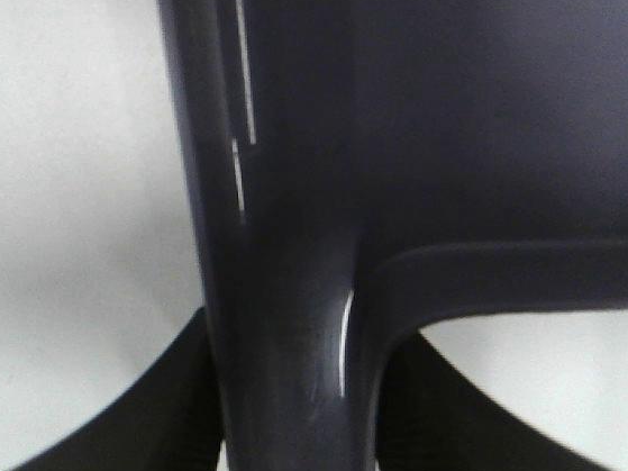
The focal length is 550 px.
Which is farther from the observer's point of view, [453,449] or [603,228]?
[603,228]

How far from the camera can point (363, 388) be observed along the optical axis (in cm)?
13.2

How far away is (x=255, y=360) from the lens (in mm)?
136

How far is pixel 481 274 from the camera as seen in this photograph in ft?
0.43

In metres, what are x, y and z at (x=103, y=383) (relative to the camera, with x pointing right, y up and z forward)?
(-0.055, -0.039, 0.148)

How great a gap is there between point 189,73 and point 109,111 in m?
0.02

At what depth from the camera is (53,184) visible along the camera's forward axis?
0.398 feet

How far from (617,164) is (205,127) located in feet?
0.29

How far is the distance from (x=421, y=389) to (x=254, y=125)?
0.06 meters

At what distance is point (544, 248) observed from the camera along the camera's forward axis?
12.9 centimetres

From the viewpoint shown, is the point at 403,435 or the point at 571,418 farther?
the point at 571,418

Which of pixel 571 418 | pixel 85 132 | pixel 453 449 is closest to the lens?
pixel 453 449

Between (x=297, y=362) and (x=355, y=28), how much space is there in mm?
78

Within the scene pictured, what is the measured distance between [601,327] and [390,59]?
0.09 metres

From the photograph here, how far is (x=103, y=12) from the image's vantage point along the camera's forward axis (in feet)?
0.35

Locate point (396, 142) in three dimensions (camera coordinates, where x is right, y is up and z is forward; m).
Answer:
(0.018, 0.020, 0.119)

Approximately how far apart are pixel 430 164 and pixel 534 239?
30 mm

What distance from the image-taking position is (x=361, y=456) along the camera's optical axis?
14.4cm

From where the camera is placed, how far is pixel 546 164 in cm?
12.3

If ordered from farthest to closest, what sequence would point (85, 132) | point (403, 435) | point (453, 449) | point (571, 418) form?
point (571, 418), point (85, 132), point (403, 435), point (453, 449)

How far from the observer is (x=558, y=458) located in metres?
0.07

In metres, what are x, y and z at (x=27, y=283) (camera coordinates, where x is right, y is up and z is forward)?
(-0.068, -0.011, 0.132)
